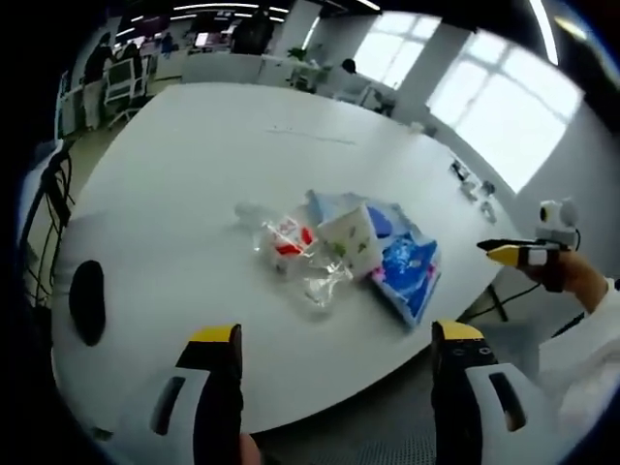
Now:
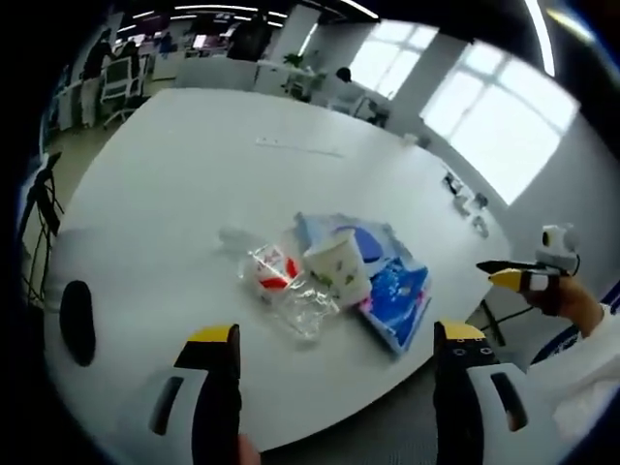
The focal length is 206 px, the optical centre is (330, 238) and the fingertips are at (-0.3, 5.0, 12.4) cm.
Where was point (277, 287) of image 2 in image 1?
[293, 254]
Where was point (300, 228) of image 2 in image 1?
[312, 205]
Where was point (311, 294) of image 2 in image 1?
[325, 261]
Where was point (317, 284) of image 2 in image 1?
[330, 253]
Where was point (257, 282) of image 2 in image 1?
[273, 250]
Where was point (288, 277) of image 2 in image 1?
[303, 244]
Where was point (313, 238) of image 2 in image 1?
[324, 214]
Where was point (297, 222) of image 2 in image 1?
[309, 199]
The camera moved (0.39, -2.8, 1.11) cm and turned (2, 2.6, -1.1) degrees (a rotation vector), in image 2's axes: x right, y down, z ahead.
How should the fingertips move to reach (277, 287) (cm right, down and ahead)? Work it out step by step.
In image 1: (293, 254)
Lens distortion: too large to triangulate
Estimated depth ≈ 20.7 cm
Right of the camera ≈ -5.6 cm
Down from the camera ≈ 5.2 cm
From the fingertips = (right, down, depth) - fingertips = (-5.6, 5.2, 20.7) - (-0.3, 5.0, 12.4) = (-5.3, 0.2, 8.3) cm
If I closed now, would that point be between the fingertips? no
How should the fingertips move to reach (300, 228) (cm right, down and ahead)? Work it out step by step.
In image 1: (312, 205)
Lens distortion: small
Corrected for the turn = (312, 205) rotated by (-2, -2.6, 1.1) degrees = (303, 212)
Shift in y = 212 - 228 = -16 px
Pixels from centre = 212 - 238 = -26 px
Depth = (focal length × move down - pixels from centre × move ahead) / shift = (206 × (-2.8) - (-26) × 1.11) / (-16) = (-576.8 - (-28.86)) / (-16) = -547.94 / (-16) = 34.2 cm
Right of the camera = (x - centre x) × depth / focal length = (300 - 330) × 34.2 / 206 = -5.0 cm
Down from the camera = (y - centre y) × depth / focal length = (228 - 238) × 34.2 / 206 = -1.7 cm
From the fingertips = (right, down, depth) - fingertips = (-5.0, -1.7, 34.2) - (-0.3, 5.0, 12.4) = (-4.7, -6.7, 21.8) cm
If I closed now, would that point be between the fingertips? no
